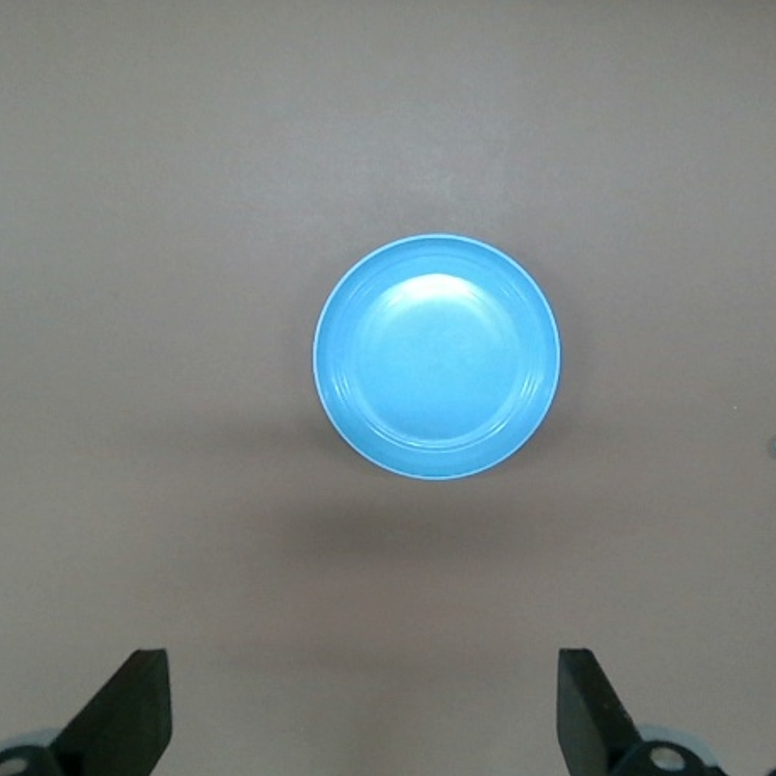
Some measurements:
Is the blue plate's width bigger than 320 millimetres?
A: No
B: Yes
A: No
From where this photo was taken, how far away is the blue plate?
A: 854 millimetres
B: 2094 millimetres
C: 1337 millimetres
D: 545 millimetres
D: 545 millimetres
